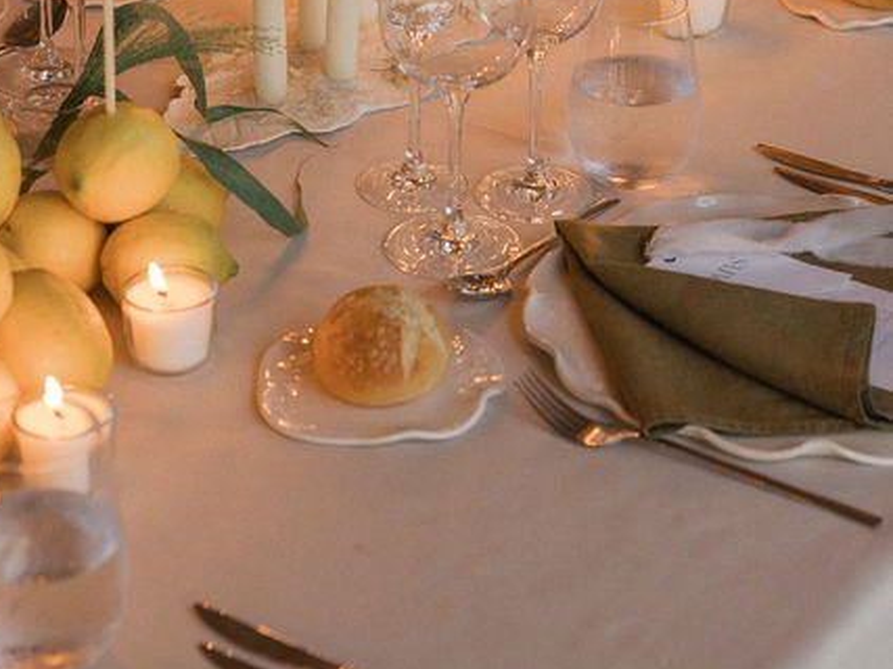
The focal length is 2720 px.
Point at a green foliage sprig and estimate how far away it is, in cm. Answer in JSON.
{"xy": [187, 51], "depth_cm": 151.4}
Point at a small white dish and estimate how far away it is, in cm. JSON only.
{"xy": [373, 425], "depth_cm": 137.5}
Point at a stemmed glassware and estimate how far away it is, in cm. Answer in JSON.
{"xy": [454, 36], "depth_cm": 147.9}
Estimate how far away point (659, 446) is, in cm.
137.0
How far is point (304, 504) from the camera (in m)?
1.333
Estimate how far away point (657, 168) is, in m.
1.590
